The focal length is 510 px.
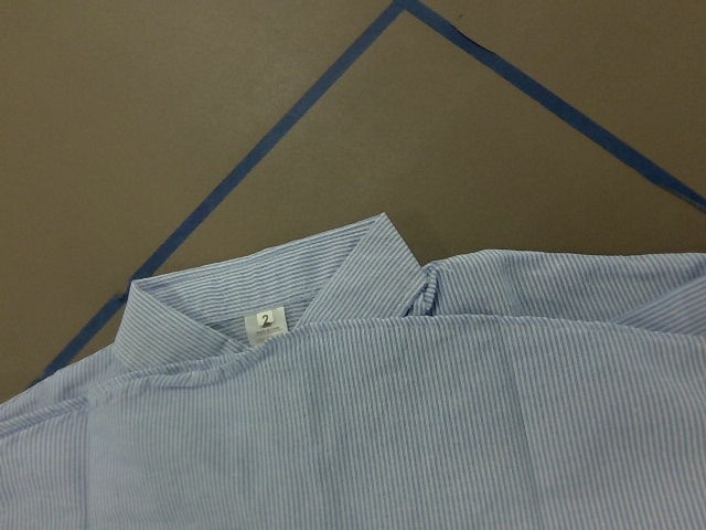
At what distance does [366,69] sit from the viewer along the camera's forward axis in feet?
1.090

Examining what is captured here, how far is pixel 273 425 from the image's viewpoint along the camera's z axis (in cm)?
28.0

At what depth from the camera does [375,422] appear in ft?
0.902

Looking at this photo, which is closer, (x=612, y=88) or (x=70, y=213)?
(x=612, y=88)

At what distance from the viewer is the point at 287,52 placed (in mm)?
347

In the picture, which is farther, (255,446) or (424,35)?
(424,35)

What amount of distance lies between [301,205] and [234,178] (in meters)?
0.050

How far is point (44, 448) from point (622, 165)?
37.9cm

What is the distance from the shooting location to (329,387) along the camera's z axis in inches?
11.02

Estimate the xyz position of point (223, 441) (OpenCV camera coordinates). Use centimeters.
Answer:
(-7.2, 9.8, 28.2)

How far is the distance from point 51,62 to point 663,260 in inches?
16.95

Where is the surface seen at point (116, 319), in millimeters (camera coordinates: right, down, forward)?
(-149, 35, 319)

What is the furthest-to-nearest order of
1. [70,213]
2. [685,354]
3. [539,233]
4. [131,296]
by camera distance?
1. [70,213]
2. [131,296]
3. [539,233]
4. [685,354]

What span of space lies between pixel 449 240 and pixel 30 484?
29.1 centimetres

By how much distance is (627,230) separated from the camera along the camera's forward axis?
279 mm

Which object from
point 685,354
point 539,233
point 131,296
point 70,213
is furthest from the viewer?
point 70,213

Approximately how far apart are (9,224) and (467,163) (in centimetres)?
31.6

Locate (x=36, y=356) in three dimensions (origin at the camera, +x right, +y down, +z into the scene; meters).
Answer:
(-0.204, 0.060, 0.328)

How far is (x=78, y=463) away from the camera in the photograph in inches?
11.70

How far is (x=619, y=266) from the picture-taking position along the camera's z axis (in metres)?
0.261

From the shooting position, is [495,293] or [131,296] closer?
[495,293]

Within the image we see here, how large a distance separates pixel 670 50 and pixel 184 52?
31.3 centimetres

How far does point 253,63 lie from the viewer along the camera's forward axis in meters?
0.350
